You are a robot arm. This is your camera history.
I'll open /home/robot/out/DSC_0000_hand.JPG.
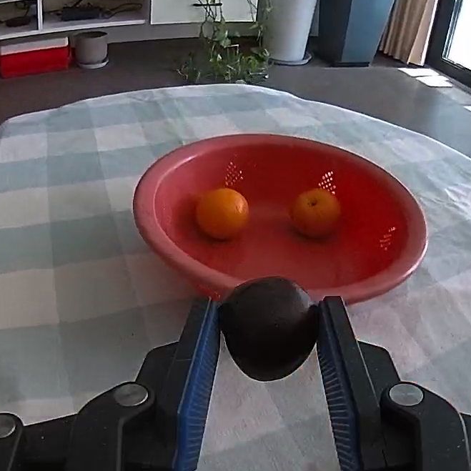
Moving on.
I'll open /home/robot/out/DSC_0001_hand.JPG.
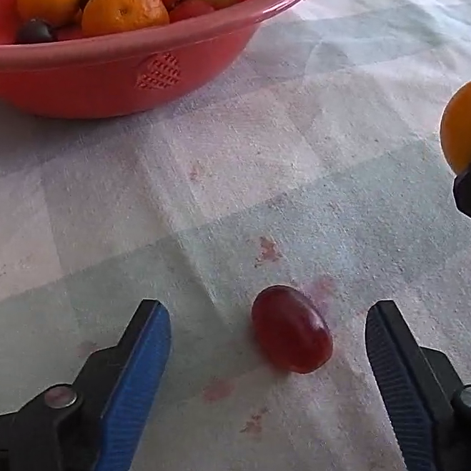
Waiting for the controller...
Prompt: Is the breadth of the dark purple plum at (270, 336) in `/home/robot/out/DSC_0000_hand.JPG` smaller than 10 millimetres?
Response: no

